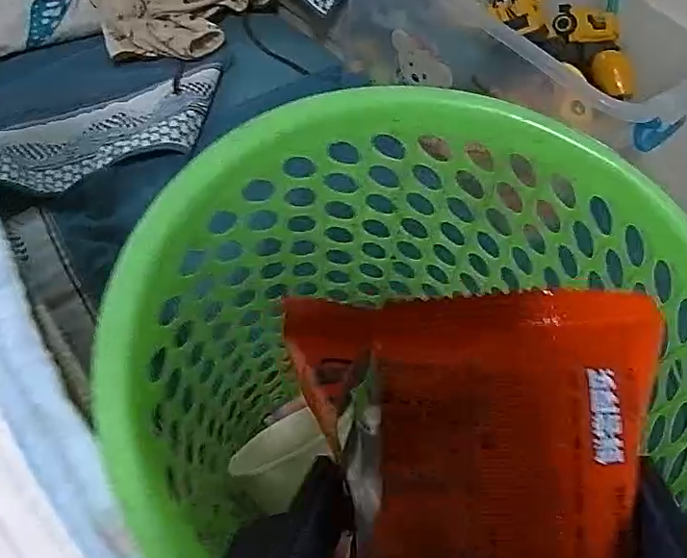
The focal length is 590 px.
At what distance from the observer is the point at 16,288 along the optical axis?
0.231 meters

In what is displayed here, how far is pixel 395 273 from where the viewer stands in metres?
0.367

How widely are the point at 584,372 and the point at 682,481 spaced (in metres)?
0.172

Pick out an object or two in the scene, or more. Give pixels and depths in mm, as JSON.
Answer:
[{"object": "orange snack wrapper", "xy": [500, 531], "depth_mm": 98}, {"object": "green perforated basket", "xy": [404, 117], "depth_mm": 276}]

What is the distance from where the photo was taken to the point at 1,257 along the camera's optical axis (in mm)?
239

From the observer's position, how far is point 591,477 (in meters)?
0.097

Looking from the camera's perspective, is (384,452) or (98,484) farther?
(98,484)

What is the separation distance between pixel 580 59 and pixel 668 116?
17.3cm

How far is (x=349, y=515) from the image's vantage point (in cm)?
10.9

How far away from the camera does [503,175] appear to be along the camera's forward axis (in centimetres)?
29.3

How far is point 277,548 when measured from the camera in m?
0.089

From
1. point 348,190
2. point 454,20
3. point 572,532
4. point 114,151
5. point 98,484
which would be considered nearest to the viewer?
point 572,532

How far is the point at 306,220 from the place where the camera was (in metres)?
0.308

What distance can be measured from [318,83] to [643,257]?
64.7 cm

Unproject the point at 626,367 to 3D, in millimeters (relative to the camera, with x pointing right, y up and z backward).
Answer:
(53, -17, -103)

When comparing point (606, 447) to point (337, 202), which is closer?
point (606, 447)

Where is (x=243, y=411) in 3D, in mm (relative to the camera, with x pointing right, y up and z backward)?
(-62, -78, -351)
